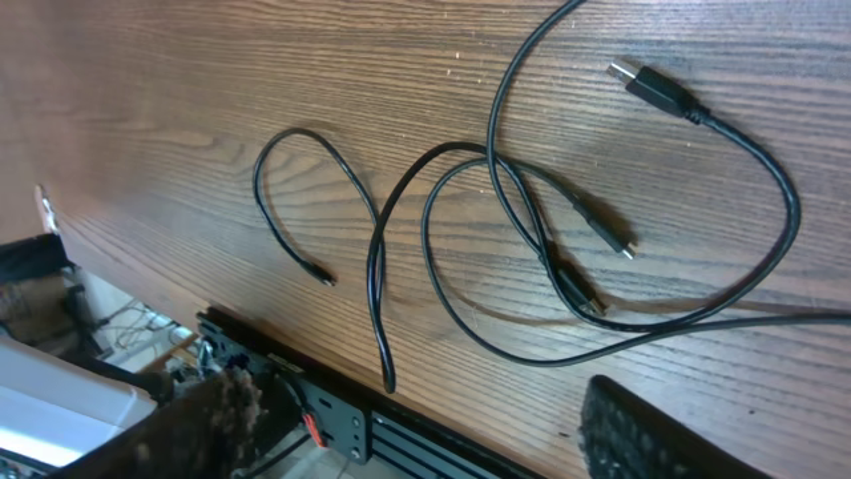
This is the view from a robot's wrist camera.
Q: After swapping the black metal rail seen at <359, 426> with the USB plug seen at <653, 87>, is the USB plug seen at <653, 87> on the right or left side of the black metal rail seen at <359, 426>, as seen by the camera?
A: left
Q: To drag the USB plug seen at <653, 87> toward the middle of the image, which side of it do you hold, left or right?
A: left
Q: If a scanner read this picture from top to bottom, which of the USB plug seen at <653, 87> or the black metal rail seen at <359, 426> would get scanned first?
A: the USB plug
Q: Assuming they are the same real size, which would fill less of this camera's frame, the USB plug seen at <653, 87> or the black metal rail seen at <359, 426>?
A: the black metal rail
